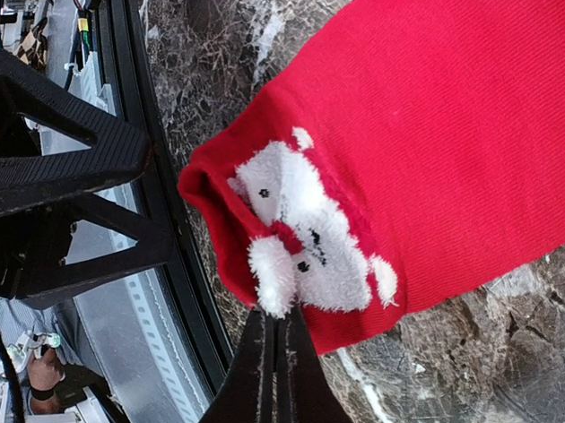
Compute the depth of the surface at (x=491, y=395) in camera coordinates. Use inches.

2.7 inches

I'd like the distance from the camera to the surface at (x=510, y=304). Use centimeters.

6.5 centimeters

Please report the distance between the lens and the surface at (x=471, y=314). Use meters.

0.072 meters

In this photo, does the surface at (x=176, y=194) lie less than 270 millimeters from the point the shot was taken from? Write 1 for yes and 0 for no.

1

